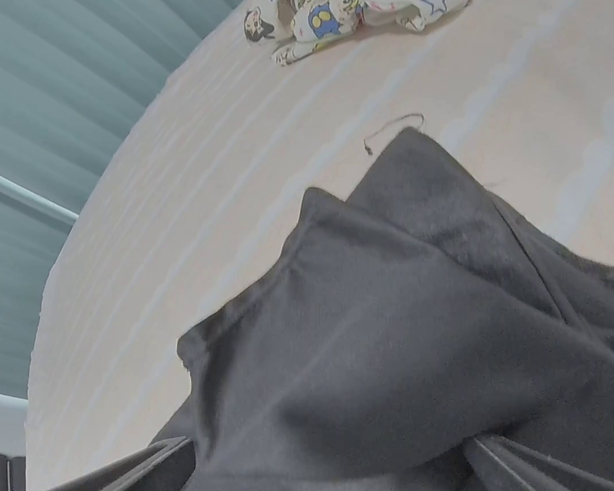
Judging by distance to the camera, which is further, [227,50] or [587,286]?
[227,50]

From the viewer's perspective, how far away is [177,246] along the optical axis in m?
0.30

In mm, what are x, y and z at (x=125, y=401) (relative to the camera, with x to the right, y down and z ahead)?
(-192, 154, 251)

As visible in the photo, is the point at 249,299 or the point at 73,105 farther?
the point at 73,105

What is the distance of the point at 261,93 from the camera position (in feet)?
1.13

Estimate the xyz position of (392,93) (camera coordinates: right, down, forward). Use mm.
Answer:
(61, -114, 205)

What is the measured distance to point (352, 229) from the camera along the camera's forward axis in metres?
0.15

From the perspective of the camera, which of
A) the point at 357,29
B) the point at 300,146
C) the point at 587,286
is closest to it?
the point at 587,286

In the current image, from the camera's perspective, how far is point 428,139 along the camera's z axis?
0.16m

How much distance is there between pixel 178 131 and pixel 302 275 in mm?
476

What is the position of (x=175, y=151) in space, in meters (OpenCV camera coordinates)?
(-0.214, -0.157, 0.461)

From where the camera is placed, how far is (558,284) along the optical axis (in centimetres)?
8.5

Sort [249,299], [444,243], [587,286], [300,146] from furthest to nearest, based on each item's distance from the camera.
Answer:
[300,146], [249,299], [444,243], [587,286]

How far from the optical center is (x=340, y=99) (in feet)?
0.78

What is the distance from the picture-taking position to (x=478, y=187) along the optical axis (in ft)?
0.42

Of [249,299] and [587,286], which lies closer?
[587,286]

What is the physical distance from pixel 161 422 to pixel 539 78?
36.3 cm

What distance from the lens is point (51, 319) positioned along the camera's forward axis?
0.75 meters

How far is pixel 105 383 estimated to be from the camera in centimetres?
29.8

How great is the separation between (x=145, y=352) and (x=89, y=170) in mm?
1466

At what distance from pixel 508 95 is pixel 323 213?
0.13m

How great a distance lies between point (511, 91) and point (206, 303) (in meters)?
0.26

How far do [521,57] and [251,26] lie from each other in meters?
0.31
